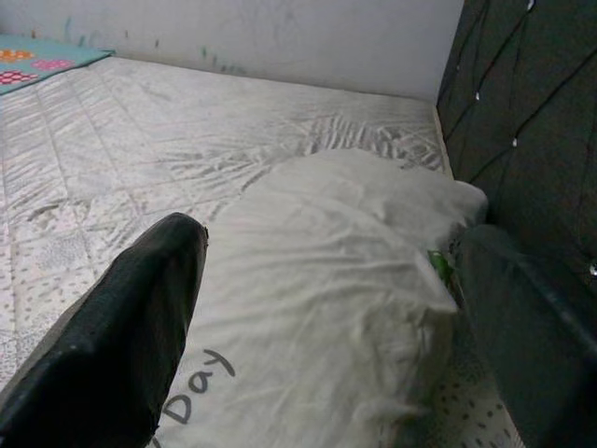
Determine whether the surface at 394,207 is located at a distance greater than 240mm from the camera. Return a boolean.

true

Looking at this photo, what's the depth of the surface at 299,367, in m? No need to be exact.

approximately 0.30m

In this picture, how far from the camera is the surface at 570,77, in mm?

approximately 454mm

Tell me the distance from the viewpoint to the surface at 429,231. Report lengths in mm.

approximately 447mm

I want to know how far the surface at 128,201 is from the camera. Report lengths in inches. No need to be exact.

approximately 28in

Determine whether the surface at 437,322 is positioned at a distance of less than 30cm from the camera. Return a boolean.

false

